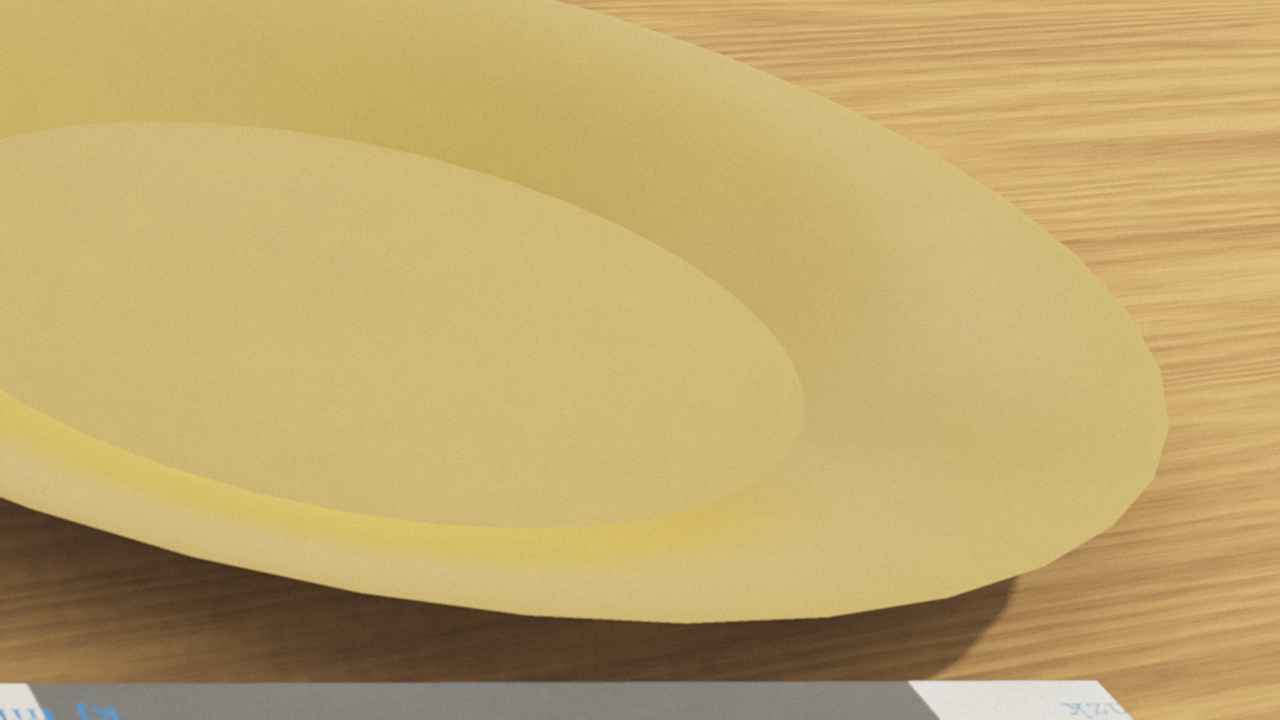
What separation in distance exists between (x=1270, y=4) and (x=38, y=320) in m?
0.33

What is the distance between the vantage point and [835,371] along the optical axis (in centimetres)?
63.9

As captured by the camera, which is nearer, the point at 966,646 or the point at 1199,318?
the point at 966,646

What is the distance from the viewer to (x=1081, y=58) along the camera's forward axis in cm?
80.8

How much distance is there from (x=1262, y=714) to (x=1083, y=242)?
15.5 cm

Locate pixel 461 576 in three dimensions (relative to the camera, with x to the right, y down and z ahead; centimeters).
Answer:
(-2.1, 2.5, 53.5)

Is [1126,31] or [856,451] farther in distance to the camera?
[1126,31]

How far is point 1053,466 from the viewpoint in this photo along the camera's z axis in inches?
23.74

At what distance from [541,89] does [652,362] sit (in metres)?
0.08

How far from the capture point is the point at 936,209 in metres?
0.68

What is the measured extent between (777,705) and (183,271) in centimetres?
18.2

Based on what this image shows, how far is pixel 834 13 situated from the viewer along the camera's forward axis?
0.80 meters

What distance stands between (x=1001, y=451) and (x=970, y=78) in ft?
0.61

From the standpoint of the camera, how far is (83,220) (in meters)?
0.63

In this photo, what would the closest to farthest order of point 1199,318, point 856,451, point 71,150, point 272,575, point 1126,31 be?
point 272,575 → point 856,451 → point 71,150 → point 1199,318 → point 1126,31

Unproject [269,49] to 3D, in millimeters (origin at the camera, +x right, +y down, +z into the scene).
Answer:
(-55, -46, 694)

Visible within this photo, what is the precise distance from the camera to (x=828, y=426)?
62.2cm

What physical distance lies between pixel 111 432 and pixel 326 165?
106 millimetres

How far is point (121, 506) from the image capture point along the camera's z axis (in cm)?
53.2

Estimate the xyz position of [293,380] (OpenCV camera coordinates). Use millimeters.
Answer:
(-45, 3, 601)

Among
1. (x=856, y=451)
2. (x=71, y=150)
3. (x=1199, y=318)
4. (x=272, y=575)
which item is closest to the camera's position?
(x=272, y=575)

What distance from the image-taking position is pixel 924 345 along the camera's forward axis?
643mm

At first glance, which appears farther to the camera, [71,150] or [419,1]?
[419,1]
